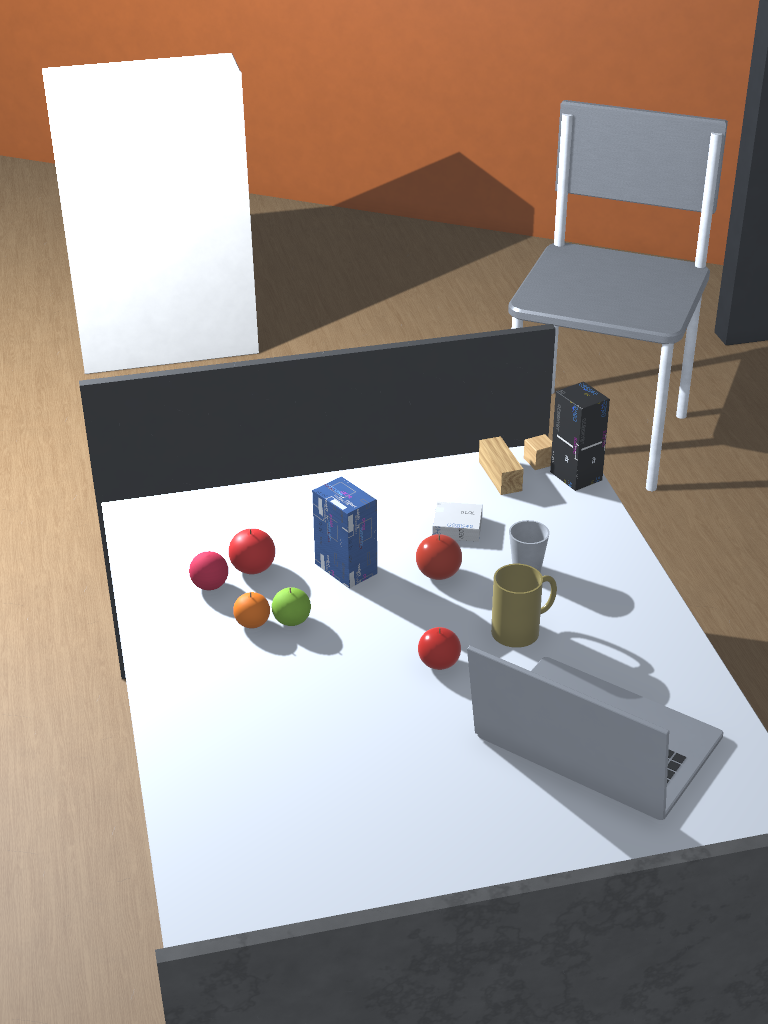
Query: How far is the box located at (458,520) to the block located at (500,465)?
a: 0.12 meters
b: 0.17 meters
Result: b
Query: How far is the surface at (129,548) to the laptop located at (589,730)?
a: 0.21 meters
b: 0.45 meters
c: 0.97 meters
d: 2.10 meters
Result: c
Query: How far is the surface at (562,675) to the surface at (505,638)?
a: 0.06 meters
b: 0.02 meters
c: 0.03 meters
d: 0.12 meters
Result: d
